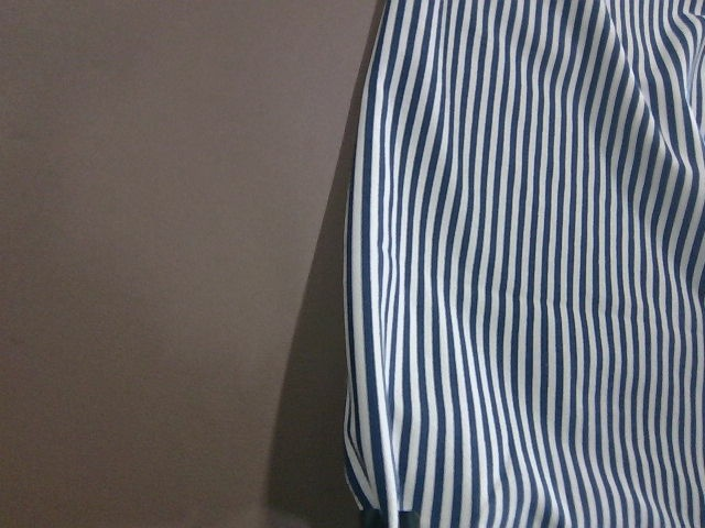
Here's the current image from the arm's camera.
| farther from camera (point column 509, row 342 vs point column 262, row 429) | point column 509, row 342 |
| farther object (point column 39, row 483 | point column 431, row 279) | point column 431, row 279 |
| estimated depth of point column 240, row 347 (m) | 0.176 |
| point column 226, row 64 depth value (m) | 0.193 |
